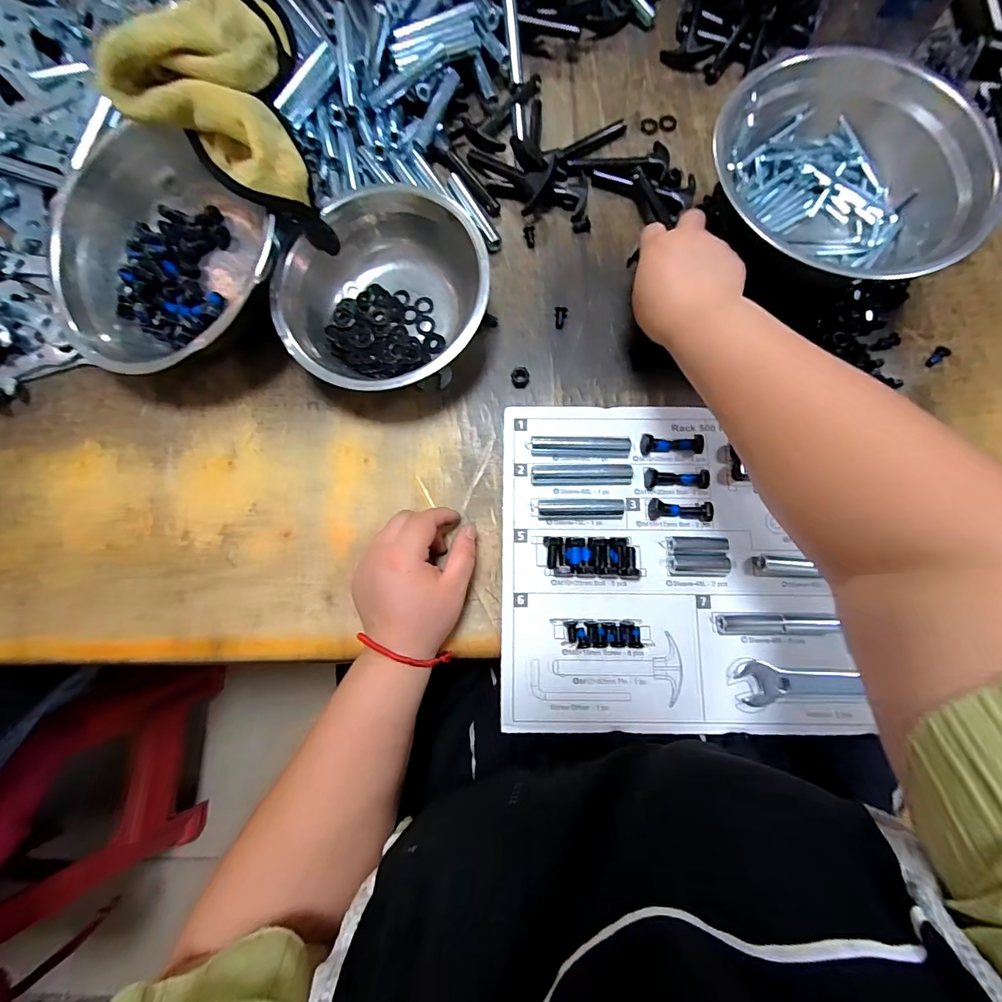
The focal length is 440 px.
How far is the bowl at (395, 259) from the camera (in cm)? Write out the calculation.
Endpoints: (270, 287), (490, 287)
True size ≈ 19.6 cm
Apparent size = 490 - 270 = 220 px
Depth = focal length · true size / apparent size = 440 · 19.6 / 220 = 39.2 cm
